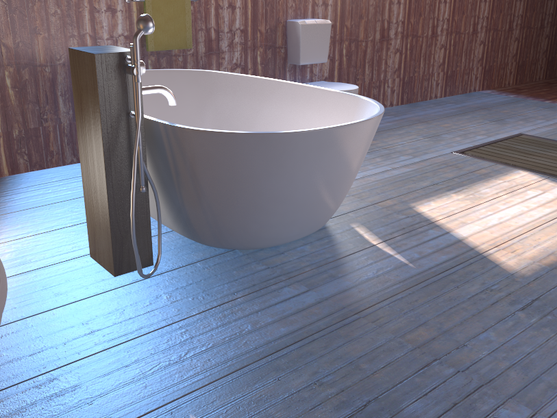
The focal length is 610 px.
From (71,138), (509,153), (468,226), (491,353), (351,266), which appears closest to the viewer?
(491,353)

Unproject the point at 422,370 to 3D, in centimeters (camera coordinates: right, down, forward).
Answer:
(48, 54, 206)

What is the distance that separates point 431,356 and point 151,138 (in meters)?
1.49

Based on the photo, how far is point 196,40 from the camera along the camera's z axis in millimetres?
4592

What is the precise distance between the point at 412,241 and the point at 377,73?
331 centimetres

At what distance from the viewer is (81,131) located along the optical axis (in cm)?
259

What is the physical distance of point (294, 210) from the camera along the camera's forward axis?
2735 millimetres

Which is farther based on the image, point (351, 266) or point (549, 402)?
point (351, 266)

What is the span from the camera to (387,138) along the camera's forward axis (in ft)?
16.5

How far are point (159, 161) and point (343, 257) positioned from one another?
96cm

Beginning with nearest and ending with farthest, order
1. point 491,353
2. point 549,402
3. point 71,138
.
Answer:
point 549,402 → point 491,353 → point 71,138

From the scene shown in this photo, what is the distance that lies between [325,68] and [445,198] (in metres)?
2.30

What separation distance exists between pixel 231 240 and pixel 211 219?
0.15 m

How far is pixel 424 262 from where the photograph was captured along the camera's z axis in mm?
2828

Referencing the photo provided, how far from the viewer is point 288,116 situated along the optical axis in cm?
361

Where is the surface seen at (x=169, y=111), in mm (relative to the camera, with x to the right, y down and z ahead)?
(-728, -653, 4048)

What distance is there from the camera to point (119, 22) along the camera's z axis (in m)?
4.17

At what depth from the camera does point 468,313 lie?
2398 millimetres

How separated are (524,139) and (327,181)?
2.92 metres

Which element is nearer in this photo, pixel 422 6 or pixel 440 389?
pixel 440 389

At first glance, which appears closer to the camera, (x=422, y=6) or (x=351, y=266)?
(x=351, y=266)

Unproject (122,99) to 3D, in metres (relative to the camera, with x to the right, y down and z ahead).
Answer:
(-0.63, -0.44, 2.44)

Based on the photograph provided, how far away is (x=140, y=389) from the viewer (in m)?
1.94
